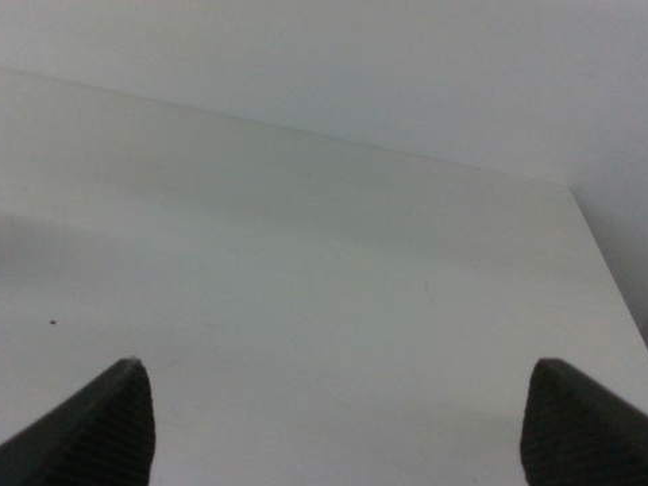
**i need the depth for the point at column 308, row 369
Answer in a sentence.**
The z-distance from the camera to the point at column 308, row 369 is 0.339 m.

**i need the depth for the point at column 563, row 99
Answer in a sentence.**
The z-distance from the camera to the point at column 563, row 99 is 0.584 m.

**i need the depth for the point at column 56, row 444
Answer in a sentence.**
The z-distance from the camera to the point at column 56, row 444 is 0.082 m.

**i need the depth for the point at column 564, row 115
Answer in a sentence.**
The z-distance from the camera to the point at column 564, row 115 is 0.592 m.

**i need the depth for the point at column 631, row 330
Answer in a sentence.**
The z-distance from the camera to the point at column 631, row 330 is 0.435 m.

**i need the depth for the point at column 139, row 312
Answer in a sentence.**
The z-distance from the camera to the point at column 139, row 312 is 0.352 m.

**If I'm looking through this camera, how far away is the point at column 155, row 211? Answer in a sentence.**
By my estimate, the point at column 155, row 211 is 0.450 m from the camera.

